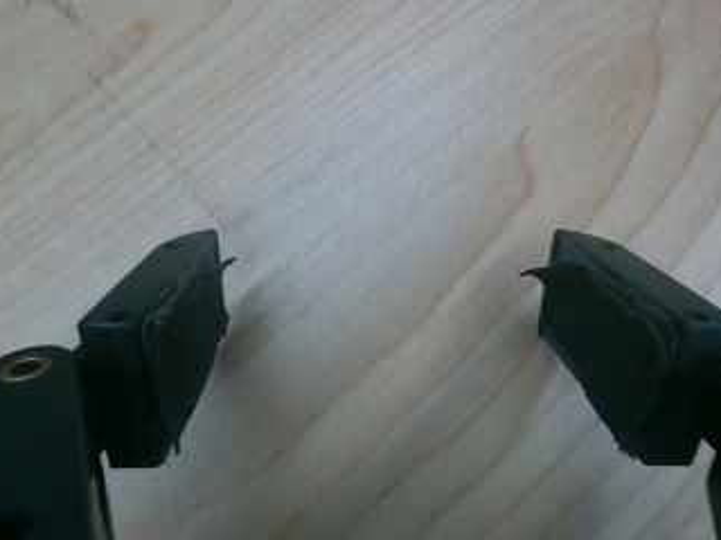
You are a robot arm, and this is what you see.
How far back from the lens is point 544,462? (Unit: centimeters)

11.0 cm

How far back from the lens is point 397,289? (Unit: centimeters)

12.0 cm

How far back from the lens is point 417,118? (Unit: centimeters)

13.2 cm

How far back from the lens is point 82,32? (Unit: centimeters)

14.2 cm

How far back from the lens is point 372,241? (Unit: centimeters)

12.3 cm

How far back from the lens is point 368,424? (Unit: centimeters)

11.1 cm

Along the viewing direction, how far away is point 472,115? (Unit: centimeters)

13.3 cm

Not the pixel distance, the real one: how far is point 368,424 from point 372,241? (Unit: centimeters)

4.4 cm

